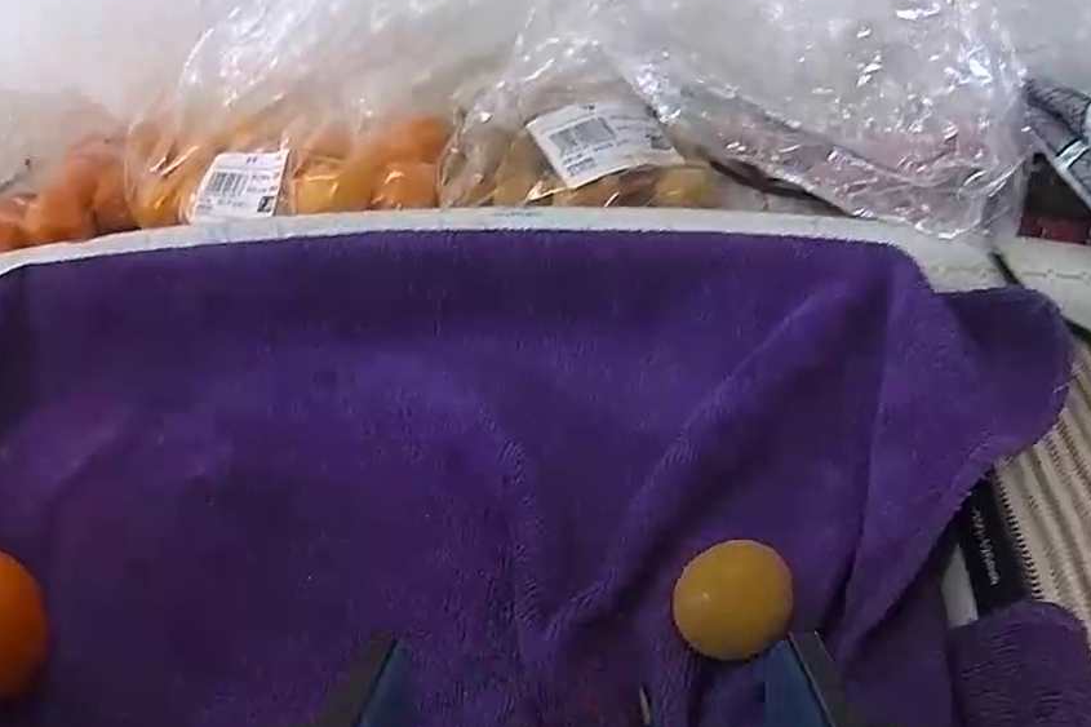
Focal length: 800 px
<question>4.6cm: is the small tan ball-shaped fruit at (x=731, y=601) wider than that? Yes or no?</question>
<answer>No.</answer>
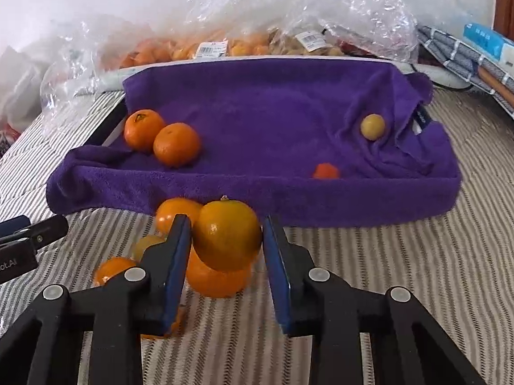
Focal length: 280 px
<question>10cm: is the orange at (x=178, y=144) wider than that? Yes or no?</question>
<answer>No.</answer>
